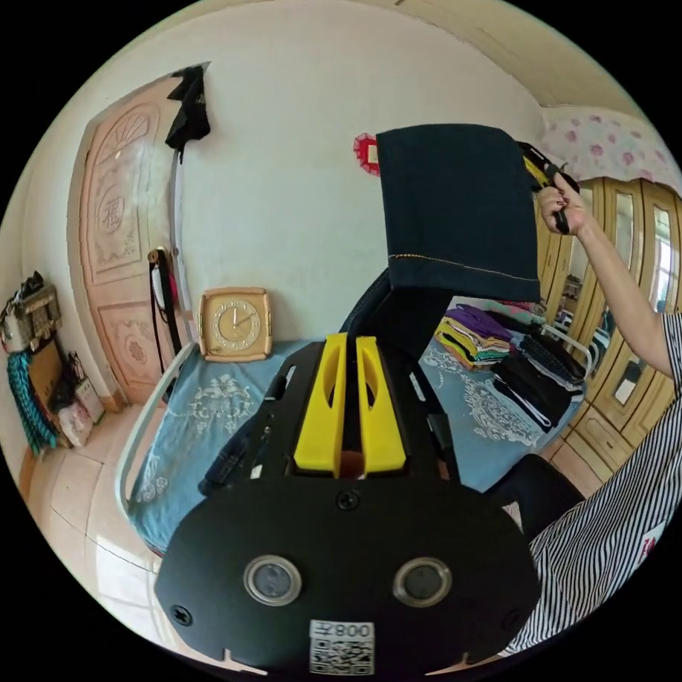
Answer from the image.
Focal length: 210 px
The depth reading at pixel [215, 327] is 1338 millimeters.
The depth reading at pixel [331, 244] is 1407 millimeters.
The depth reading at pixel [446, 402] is 1093 millimeters.
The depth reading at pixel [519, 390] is 928 millimeters.
